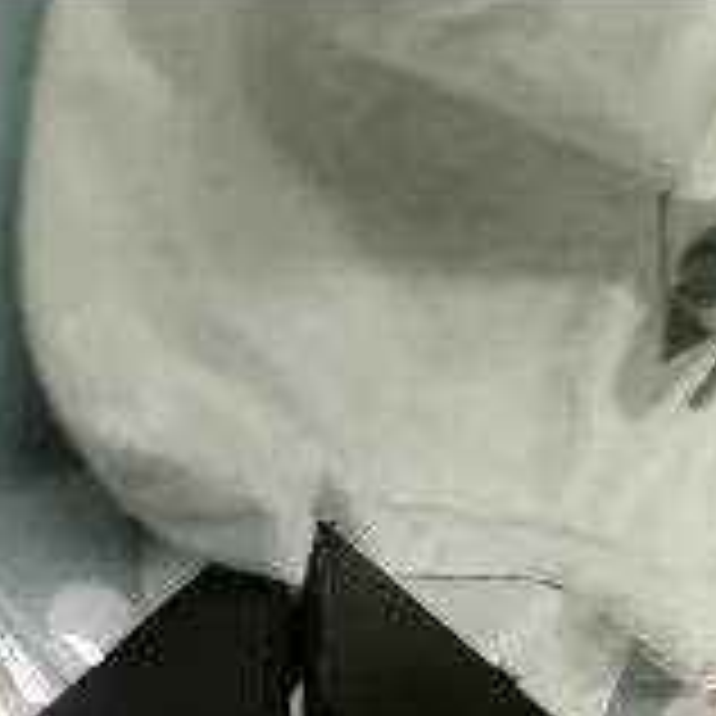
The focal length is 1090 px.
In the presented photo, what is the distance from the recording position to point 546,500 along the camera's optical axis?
0.847ft

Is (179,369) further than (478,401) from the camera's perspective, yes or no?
No

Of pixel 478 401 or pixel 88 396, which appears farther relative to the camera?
pixel 478 401

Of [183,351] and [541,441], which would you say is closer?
[183,351]

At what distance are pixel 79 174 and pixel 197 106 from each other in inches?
0.74

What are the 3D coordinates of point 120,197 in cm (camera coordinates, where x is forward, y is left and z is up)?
(14.0, 3.1, 2.1)

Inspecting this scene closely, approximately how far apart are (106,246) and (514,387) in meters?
0.113

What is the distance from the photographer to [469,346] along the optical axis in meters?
0.214

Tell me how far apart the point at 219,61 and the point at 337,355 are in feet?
0.205

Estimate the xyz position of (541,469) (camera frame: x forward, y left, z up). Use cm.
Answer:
(25.1, -4.2, -2.6)

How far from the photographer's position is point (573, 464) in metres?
0.261

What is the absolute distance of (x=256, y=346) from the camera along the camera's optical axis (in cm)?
17.0

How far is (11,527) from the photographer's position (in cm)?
15.1

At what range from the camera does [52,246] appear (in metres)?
0.135

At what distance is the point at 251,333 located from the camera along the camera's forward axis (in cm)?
16.9

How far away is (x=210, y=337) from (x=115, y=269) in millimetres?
22

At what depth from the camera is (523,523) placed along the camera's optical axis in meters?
0.255

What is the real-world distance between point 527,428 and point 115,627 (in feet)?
0.347

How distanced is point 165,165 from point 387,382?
7.1cm

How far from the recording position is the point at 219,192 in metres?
0.153

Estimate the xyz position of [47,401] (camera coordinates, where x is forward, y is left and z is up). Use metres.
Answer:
(0.147, 0.042, -0.006)
